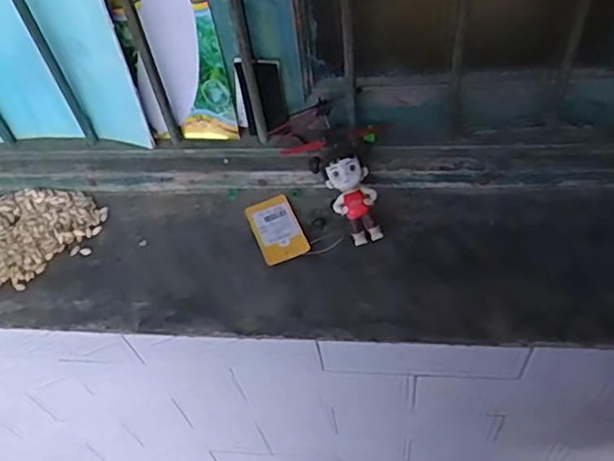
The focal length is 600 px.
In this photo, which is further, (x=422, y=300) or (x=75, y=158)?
(x=75, y=158)

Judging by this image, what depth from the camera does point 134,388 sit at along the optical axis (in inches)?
27.38

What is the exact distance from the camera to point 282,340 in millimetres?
559

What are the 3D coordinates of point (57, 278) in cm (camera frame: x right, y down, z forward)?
(-26.1, 5.1, 62.4)

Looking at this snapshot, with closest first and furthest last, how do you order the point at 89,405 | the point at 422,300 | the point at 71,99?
the point at 422,300, the point at 71,99, the point at 89,405

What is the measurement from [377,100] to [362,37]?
0.115 m

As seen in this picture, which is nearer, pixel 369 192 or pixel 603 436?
pixel 369 192

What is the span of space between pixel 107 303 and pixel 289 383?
0.209 meters

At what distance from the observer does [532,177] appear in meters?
0.604

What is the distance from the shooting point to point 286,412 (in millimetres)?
718

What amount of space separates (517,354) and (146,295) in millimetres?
360

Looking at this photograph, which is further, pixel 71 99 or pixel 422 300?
pixel 71 99

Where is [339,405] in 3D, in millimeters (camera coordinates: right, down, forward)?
(38, 201, 687)

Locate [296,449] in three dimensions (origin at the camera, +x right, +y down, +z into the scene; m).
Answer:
(-0.015, 0.304, 0.832)

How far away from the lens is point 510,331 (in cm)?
53.4

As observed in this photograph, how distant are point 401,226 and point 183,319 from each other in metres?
0.235

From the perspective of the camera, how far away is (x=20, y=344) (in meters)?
0.612

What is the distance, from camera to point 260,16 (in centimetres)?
55.5

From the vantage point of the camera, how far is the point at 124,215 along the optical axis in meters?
0.660

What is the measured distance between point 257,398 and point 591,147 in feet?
1.469

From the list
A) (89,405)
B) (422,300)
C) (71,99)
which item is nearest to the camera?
(422,300)

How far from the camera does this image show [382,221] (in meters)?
0.614

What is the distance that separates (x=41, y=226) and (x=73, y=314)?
0.126 metres
